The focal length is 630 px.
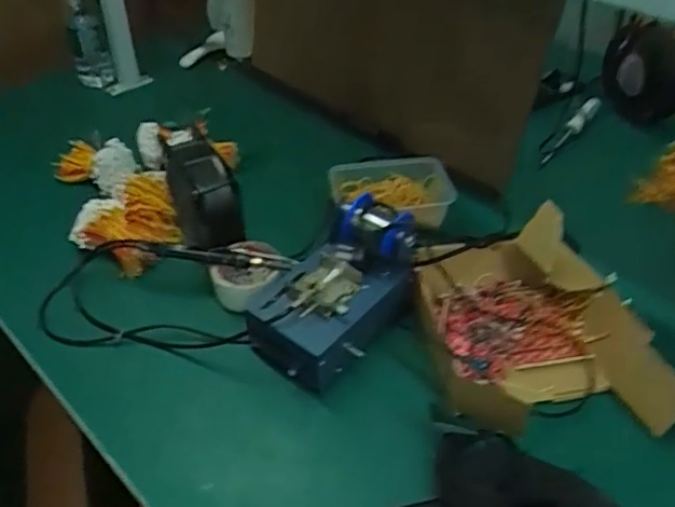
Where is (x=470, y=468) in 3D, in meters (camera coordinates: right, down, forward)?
(0.127, 0.205, 0.597)

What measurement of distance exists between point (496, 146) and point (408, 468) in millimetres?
789

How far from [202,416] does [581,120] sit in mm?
803

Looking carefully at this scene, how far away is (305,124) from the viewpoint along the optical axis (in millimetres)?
1157

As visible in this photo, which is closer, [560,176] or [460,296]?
[460,296]

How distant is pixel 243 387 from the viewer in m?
0.724

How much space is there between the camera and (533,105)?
1.148 meters

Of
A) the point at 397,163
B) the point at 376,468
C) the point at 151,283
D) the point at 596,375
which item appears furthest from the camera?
the point at 397,163

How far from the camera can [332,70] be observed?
3.369ft

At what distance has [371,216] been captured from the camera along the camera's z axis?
0.740 metres

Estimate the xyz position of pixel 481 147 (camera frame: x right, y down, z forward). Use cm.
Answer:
(28.5, -21.0, 123.9)

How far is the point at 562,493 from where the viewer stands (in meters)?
0.548

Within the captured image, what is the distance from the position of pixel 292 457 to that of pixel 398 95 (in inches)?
24.22

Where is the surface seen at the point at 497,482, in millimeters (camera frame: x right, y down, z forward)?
(147, 211, 576)

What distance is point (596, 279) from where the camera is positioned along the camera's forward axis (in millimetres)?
735

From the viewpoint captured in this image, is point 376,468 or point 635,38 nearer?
point 376,468

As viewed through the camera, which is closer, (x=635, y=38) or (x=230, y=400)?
(x=230, y=400)

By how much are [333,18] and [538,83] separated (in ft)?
1.483

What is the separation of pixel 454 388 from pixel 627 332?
0.719ft

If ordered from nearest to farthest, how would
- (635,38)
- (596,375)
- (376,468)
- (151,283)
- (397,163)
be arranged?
(376,468), (596,375), (151,283), (397,163), (635,38)

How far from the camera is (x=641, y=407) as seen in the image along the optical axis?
67.4cm

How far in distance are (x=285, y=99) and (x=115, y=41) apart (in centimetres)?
31.7

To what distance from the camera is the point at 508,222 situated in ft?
3.004
